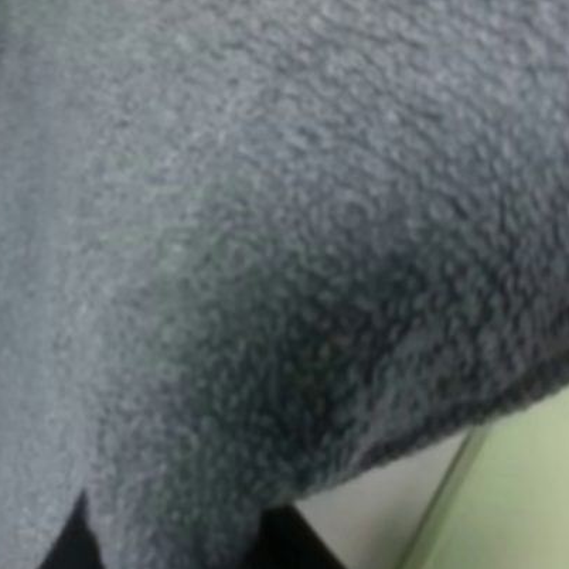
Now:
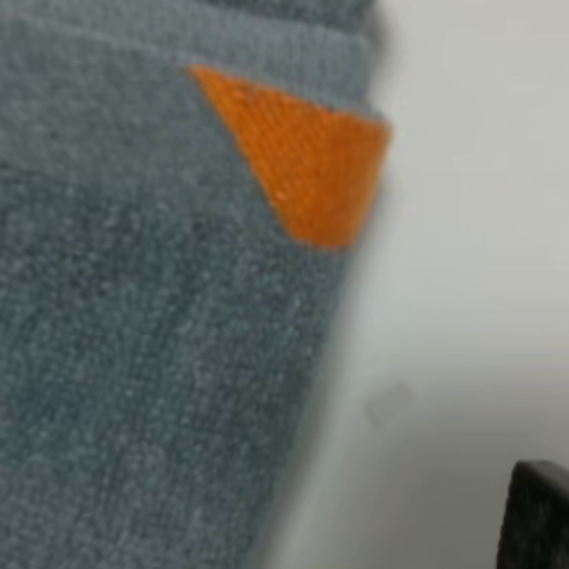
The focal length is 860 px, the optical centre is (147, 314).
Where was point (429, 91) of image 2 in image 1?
out of view
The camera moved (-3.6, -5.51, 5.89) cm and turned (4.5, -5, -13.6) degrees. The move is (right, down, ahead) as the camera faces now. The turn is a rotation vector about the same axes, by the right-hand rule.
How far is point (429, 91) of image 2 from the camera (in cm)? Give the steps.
Same point in image 1: out of view, so can't triangulate
Depth by eye ≈ 14.0 cm
